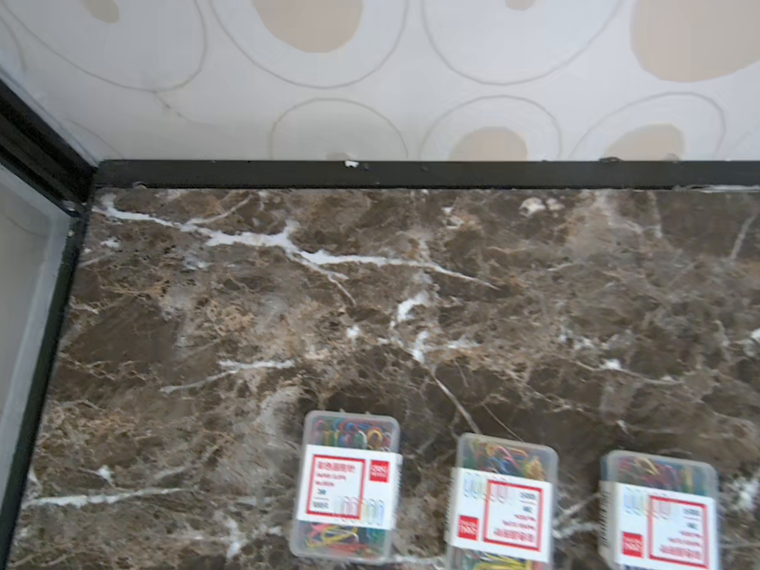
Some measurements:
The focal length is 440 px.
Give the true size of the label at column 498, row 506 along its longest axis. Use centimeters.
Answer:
5.0
